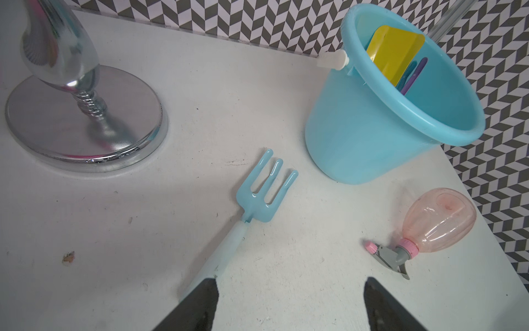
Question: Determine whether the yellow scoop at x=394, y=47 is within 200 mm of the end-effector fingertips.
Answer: no

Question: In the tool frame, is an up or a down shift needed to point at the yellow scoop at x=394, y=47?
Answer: up

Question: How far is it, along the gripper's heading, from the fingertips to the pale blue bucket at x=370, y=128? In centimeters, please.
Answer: 16.5

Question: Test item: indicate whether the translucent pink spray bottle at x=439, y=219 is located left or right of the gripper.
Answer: right

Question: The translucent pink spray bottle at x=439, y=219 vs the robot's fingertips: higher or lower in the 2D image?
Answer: higher

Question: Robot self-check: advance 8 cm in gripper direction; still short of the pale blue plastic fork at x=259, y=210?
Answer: yes

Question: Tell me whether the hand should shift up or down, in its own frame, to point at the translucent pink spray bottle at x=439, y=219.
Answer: down

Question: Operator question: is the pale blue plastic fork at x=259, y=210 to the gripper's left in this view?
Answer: yes

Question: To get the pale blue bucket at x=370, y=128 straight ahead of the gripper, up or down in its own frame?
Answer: up

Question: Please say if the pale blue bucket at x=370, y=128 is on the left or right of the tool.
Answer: right

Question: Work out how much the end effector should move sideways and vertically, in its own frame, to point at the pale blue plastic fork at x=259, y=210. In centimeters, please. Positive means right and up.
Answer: (-2.4, -7.6)

